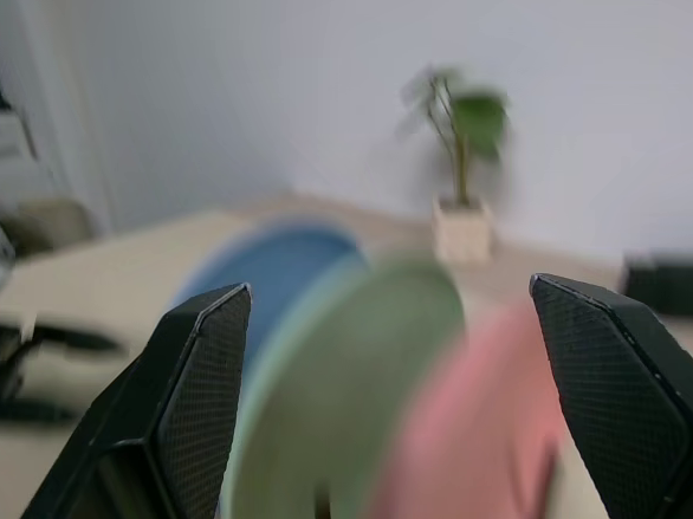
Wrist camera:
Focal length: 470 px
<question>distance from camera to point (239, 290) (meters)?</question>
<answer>Roughly 0.10 m from the viewpoint.</answer>
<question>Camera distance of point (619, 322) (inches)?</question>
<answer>Its depth is about 3 in.</answer>
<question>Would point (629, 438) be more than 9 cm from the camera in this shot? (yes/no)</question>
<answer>no</answer>
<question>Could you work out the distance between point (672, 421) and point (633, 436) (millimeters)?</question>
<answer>I'd say 9 mm.</answer>
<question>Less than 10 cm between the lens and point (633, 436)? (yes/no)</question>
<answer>yes</answer>
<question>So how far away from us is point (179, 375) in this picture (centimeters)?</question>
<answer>6 cm.</answer>
